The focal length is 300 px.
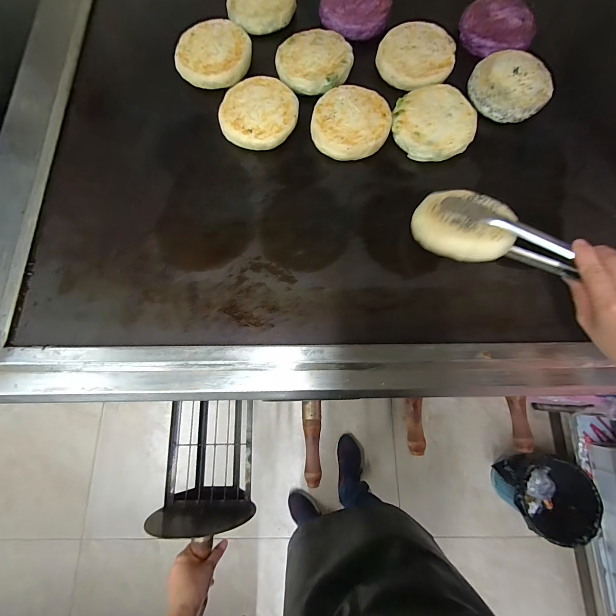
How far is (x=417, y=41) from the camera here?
491 millimetres

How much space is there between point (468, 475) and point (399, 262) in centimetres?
114.6

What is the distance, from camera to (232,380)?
381 millimetres

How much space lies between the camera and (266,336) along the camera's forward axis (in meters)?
0.394

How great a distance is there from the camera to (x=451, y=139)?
445mm

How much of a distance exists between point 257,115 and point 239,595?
1528mm

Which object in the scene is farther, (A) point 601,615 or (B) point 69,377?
(A) point 601,615

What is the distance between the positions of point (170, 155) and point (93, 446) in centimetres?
134.3

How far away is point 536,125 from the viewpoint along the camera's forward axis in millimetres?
467

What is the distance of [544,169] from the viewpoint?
1.475ft

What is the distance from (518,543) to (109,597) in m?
1.556

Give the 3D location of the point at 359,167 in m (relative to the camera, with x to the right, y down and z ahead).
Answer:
(0.079, -0.217, 0.465)

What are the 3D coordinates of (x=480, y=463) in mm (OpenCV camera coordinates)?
(676, 606, 1180)

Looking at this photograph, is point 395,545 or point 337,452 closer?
point 395,545

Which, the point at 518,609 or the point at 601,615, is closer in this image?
the point at 601,615

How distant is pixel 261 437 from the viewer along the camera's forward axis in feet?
4.136

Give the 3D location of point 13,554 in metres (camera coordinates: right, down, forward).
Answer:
(-1.193, 0.999, 1.222)

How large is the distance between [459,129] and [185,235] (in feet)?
1.418

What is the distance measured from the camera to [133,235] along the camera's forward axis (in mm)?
430

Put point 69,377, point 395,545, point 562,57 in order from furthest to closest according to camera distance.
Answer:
1. point 395,545
2. point 562,57
3. point 69,377

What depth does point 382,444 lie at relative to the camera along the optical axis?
122.8 centimetres

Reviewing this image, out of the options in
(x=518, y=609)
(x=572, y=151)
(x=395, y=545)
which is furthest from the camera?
(x=518, y=609)

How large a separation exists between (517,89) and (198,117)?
1.658 ft
